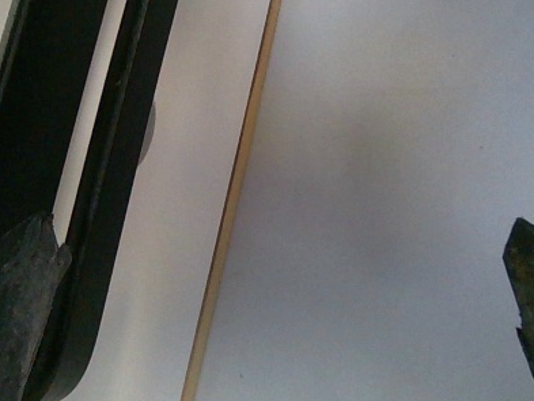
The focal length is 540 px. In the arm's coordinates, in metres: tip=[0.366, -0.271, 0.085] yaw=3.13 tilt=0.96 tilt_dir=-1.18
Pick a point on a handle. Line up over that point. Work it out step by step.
Handle: pixel (114, 72)
Where the gripper would land: (422, 285)
Gap right in the image ≈ -0.039 m
Gap up in the image ≈ 0.040 m
Image right, in the arm's axes = (cos(yaw), sin(yaw)) = (cos(3.13), sin(3.13)) = (-1.000, 0.012)
Image up, in the arm's axes = (-sin(yaw), cos(yaw)) = (-0.012, -1.000)
Move = gap right × image right + gap up × image up = -0.039 × (-1.000, 0.012) + 0.040 × (-0.012, -1.000) = (0.039, -0.040) m
Target = tip + move = (0.366, -0.271) + (0.039, -0.040) = (0.405, -0.311) m
Length of the move = √(0.039² + (-0.040)²) = 0.056 m
Lined up to begin with (within 0.02 m)? 0.056 ≥ 0.02, so no
